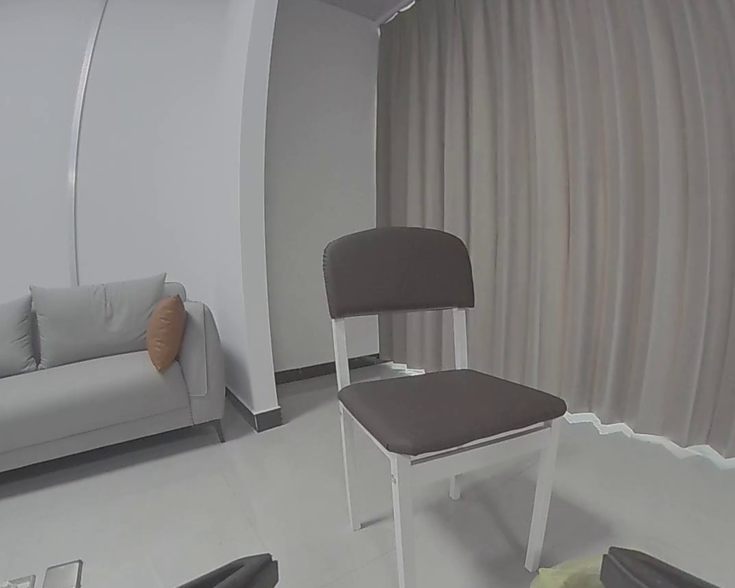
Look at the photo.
- what is distance between the spot at [707, 324] and the spot at [309, 370]
In m, please. Just the number.
= 2.39
- The spot at [707, 324] closer than the spot at [587, 109]? True or false?
= True
- Determine whether the spot at [309, 370] is located at a distance greater than 4.5 m from the camera. True or false?
= False
